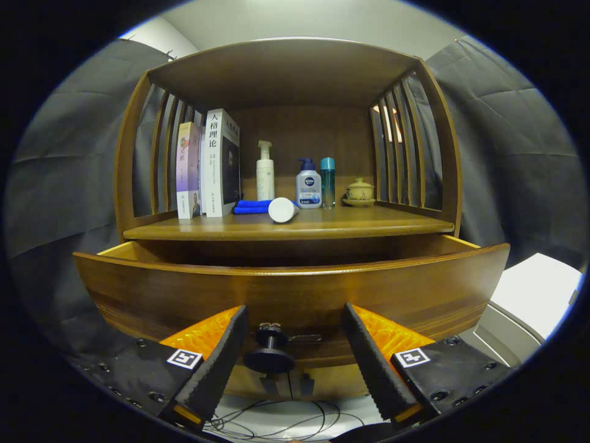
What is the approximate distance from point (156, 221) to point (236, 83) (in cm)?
41.3

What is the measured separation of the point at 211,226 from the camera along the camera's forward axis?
28.9cm

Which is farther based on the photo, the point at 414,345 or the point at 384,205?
the point at 384,205

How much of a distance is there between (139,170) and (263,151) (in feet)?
2.330

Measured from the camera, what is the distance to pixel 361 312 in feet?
0.390

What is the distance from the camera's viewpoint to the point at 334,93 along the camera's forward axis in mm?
449

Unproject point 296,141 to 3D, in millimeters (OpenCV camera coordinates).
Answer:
(4, -272, 557)

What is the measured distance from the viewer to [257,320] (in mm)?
134

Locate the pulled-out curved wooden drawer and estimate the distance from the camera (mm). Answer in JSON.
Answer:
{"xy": [147, 295], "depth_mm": 131}

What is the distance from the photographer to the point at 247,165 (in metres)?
0.562

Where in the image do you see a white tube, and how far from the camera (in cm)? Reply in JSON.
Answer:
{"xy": [283, 210], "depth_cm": 28.0}

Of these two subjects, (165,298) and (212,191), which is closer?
(165,298)

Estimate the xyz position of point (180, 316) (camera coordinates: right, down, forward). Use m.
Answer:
(-0.099, 0.092, 0.134)

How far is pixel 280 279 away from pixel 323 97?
58.4 cm

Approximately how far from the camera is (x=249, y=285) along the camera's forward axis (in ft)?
0.423

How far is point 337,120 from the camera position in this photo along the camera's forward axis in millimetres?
546

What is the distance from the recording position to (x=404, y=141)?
1.216 ft

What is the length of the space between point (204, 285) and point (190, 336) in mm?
50

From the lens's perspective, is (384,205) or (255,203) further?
(384,205)

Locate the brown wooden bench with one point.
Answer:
(367, 223)
